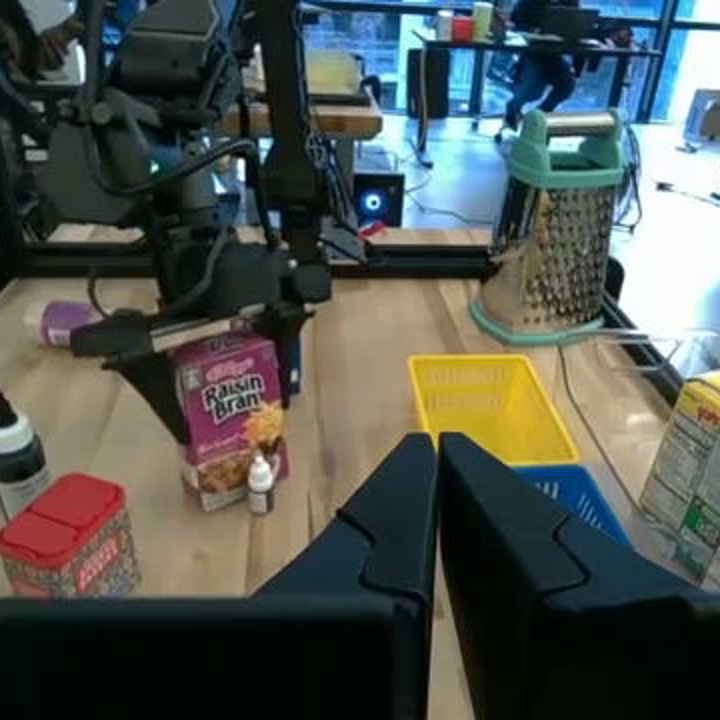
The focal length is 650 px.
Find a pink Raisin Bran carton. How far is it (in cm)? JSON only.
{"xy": [227, 363], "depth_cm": 45.6}
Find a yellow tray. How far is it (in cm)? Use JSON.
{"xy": [481, 393], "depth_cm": 60.4}
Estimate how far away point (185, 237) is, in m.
0.420
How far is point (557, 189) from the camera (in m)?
0.661
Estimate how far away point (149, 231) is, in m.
0.415
